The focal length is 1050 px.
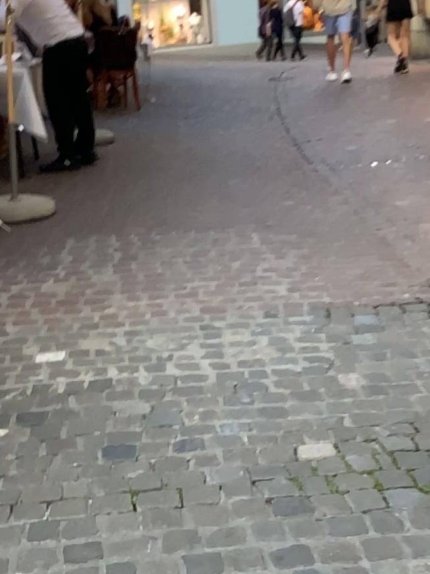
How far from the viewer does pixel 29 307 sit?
168 inches

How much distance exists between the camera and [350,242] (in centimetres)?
491

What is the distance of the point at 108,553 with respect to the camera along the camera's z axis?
2444 mm

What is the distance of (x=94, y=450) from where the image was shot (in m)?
2.97

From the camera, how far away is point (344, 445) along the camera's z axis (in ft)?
9.71

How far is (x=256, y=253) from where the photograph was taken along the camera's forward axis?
4.85 m

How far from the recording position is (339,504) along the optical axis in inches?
104

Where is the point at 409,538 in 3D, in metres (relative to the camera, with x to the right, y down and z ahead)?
(0.45, 0.57, 2.48)

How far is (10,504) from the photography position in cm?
268

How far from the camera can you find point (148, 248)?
4996mm
